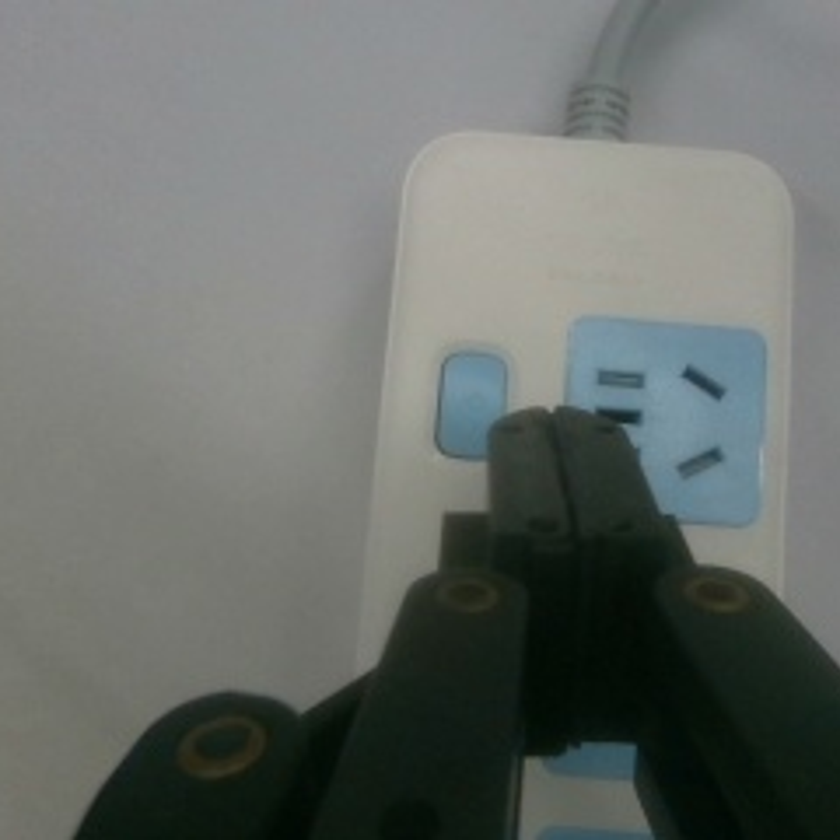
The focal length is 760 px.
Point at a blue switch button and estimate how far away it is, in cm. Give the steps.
Position in the image: (474, 372)
Edges: (466, 458), (478, 350)
Apparent size = sqrt((478 - 466)^2 + (458 - 350)^2) = 109 px
True size: about 1.9 cm
Depth = focal length * true size / apparent size = 760 * 1.9 / 109 = 13.2 cm
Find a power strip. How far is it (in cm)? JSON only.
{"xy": [593, 288], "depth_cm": 13.5}
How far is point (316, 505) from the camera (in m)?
0.16
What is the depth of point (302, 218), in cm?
16.6
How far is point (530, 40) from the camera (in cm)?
17.2
